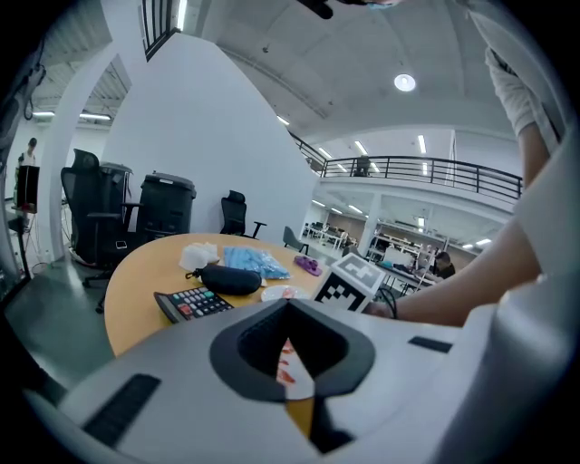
The distance of the surface at <372, 199> from the surface at <193, 138> is about 423 cm.
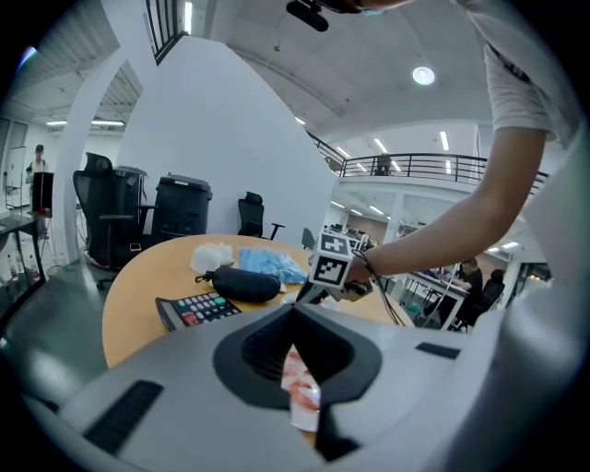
The distance of the surface at <254, 130> from the surface at <214, 305> is about 240 cm.
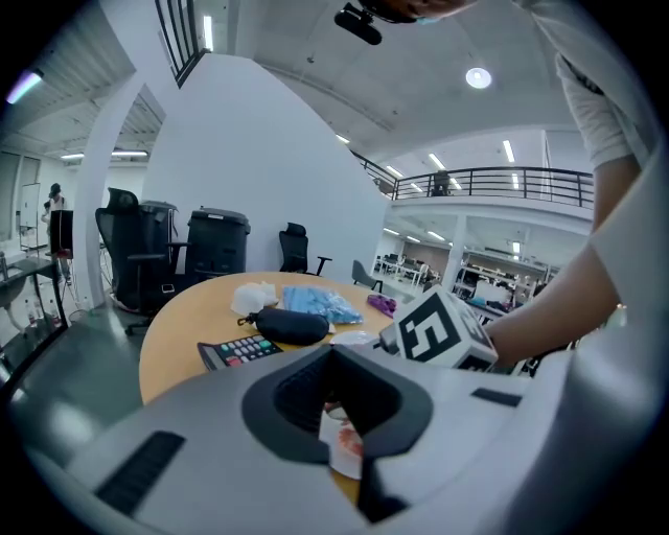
The distance of the surface at <222, 199> from the surface at <396, 141> is about 455 cm.
